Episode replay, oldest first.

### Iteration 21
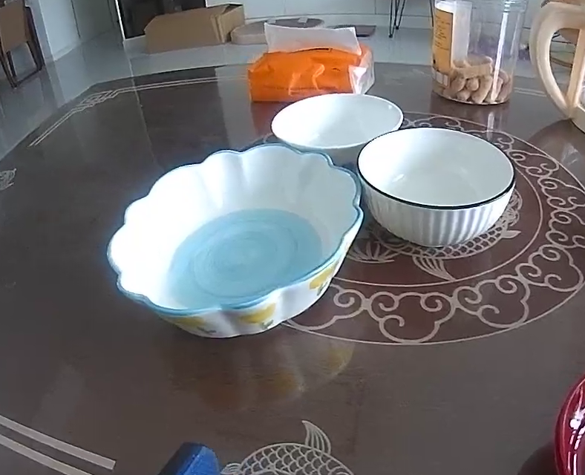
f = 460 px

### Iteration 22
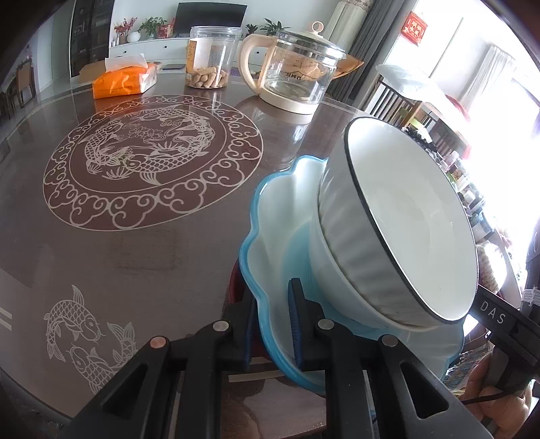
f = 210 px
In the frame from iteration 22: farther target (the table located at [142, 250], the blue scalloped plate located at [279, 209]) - the table
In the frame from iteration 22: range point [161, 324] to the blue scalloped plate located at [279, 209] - 13 centimetres
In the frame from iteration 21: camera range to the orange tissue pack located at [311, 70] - 54 centimetres
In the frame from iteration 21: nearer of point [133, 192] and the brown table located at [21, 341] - the brown table located at [21, 341]
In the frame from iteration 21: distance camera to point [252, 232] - 36 centimetres
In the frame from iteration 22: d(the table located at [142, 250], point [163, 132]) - 19 centimetres
